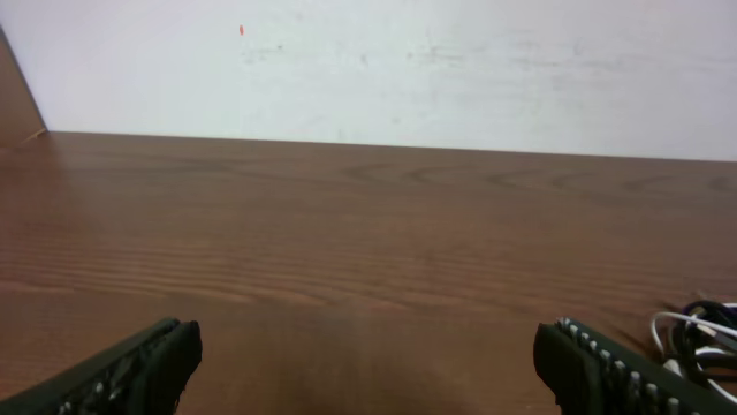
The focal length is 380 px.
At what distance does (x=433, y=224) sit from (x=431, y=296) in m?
0.115

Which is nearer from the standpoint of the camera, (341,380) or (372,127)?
(341,380)

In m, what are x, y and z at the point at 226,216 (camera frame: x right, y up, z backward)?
(-0.166, -0.009, -0.428)

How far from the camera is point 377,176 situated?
525mm

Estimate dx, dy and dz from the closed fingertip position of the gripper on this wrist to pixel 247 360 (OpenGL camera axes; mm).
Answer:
(-90, -78, -177)

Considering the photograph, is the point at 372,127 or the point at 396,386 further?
the point at 372,127

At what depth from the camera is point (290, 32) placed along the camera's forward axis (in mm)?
533

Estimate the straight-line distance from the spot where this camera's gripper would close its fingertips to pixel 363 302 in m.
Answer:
0.235

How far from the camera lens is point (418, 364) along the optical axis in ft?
0.901

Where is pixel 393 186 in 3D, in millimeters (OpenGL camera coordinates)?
(29, 29, -504)

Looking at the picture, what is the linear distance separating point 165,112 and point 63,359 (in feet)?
1.440

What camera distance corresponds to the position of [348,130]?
608mm

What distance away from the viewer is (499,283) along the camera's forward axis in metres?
0.351

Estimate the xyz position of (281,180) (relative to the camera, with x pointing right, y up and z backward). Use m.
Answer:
(-0.121, 0.037, -0.506)

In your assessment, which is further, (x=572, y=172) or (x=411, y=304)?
(x=572, y=172)

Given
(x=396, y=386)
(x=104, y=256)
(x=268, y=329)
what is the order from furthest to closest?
(x=104, y=256) > (x=268, y=329) > (x=396, y=386)

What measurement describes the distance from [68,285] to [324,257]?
0.744ft

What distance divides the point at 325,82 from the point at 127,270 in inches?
14.54

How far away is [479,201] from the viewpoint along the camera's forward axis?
479mm

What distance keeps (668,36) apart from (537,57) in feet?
0.591

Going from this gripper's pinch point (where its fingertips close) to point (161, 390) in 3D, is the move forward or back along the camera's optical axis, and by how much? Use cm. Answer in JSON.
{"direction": "back", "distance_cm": 1.8}

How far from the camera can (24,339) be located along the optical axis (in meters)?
0.279

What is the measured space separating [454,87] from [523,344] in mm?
399

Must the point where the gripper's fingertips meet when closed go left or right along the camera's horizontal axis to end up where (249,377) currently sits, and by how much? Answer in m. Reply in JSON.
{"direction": "left", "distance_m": 0.084}

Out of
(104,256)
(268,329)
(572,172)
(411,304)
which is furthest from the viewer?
(572,172)

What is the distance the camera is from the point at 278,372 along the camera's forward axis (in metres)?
0.264

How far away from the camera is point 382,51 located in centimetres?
54.3
